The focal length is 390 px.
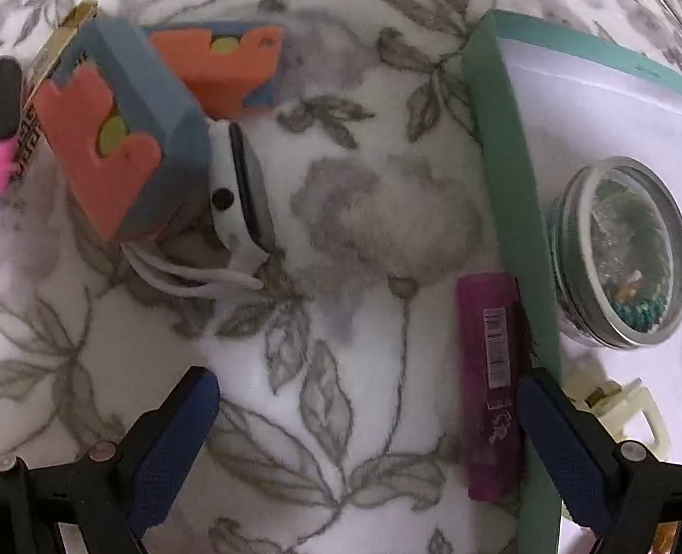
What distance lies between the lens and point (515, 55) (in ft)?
0.445

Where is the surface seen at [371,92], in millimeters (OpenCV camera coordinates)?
(11, -70, 133)

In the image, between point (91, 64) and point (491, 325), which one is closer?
point (91, 64)

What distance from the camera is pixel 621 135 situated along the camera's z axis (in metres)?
0.146

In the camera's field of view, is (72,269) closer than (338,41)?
Yes

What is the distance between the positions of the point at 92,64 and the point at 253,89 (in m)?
0.053

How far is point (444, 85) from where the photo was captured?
5.41 inches

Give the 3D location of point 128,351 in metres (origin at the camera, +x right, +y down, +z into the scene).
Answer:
(-0.071, 0.025, 0.112)

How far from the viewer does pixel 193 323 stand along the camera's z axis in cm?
11.6

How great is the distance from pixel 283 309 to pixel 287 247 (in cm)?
2.0

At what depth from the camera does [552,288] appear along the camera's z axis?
0.097 metres

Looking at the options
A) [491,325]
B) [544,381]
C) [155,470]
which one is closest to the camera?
[155,470]

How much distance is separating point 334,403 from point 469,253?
6.9cm

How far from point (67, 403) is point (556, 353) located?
16.2cm

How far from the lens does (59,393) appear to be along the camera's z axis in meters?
0.106

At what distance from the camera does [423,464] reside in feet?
0.390

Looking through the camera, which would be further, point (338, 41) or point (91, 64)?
point (338, 41)

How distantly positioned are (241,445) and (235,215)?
0.239 ft

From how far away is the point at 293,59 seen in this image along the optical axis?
0.131 metres

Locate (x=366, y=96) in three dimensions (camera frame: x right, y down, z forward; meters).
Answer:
(0.009, -0.068, 0.133)

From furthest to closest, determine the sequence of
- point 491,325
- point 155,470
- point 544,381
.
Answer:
point 491,325
point 544,381
point 155,470

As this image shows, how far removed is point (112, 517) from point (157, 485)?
0.021 m

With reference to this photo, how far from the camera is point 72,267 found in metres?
0.113
